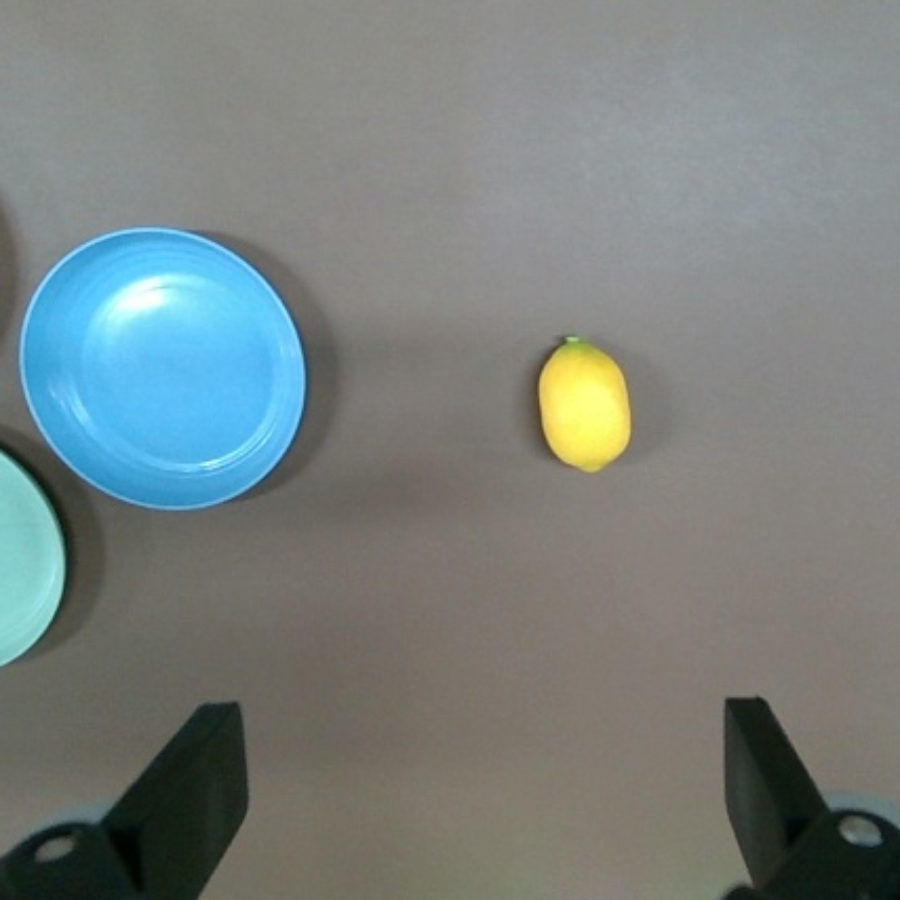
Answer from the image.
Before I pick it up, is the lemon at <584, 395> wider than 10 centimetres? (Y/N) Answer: N
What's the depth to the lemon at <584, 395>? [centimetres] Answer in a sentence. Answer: The lemon at <584, 395> sits 53.1 centimetres from the camera.
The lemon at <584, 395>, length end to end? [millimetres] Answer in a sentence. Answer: Lengthwise, the lemon at <584, 395> comes in at around 86 millimetres.
